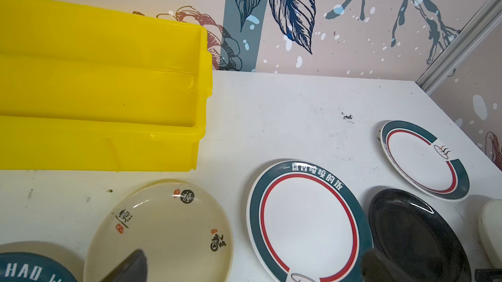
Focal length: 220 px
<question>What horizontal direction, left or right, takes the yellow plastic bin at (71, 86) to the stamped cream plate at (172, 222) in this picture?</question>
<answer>right</answer>
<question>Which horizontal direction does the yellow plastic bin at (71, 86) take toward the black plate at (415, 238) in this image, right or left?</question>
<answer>right</answer>
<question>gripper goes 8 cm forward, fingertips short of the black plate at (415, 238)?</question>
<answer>yes</answer>
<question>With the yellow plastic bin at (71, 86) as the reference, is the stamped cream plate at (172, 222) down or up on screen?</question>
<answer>down</answer>
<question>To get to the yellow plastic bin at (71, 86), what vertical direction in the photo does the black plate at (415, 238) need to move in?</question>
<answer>up</answer>
